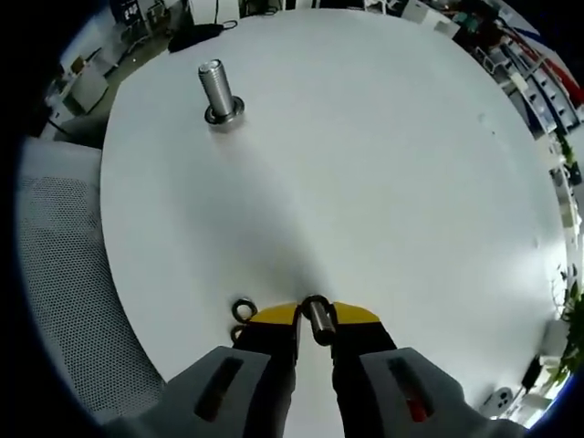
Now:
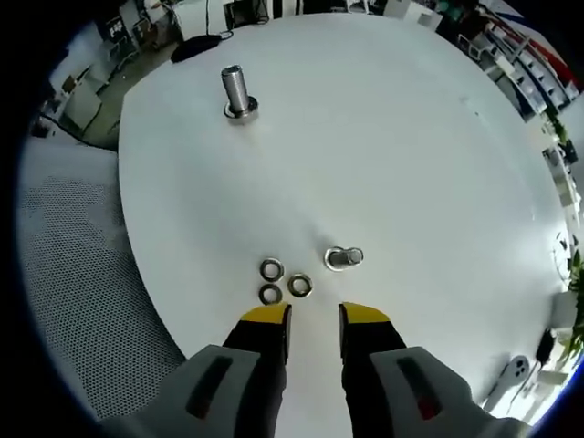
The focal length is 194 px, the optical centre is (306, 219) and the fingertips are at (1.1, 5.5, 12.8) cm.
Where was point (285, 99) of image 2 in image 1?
[279, 102]
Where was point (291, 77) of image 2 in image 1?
[290, 75]
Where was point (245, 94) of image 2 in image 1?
[229, 95]
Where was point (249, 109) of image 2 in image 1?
[234, 113]
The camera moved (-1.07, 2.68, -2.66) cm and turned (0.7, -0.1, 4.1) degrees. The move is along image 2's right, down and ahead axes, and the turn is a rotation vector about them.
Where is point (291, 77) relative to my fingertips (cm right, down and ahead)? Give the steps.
Same point in image 1: (290, 75)
Lens distortion: too large to triangulate
Depth by eye ≈ 20.6 cm
Right of the camera ≈ -2.0 cm
Down from the camera ≈ -19.0 cm
Offset = (right, down, depth) - fingertips = (-2.0, -19.0, 20.6) - (1.1, 5.5, 12.8) = (-3.1, -24.5, 7.8) cm
Would closing now pinch that exact spot? no
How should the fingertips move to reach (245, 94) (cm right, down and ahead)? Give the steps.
Same point in image 1: (229, 95)
Lens distortion: too large to triangulate
Depth by eye ≈ 15.2 cm
Right of the camera ≈ -5.9 cm
Down from the camera ≈ -12.1 cm
Offset = (right, down, depth) - fingertips = (-5.9, -12.1, 15.2) - (1.1, 5.5, 12.8) = (-7.0, -17.6, 2.4) cm
Would closing now pinch that exact spot? no
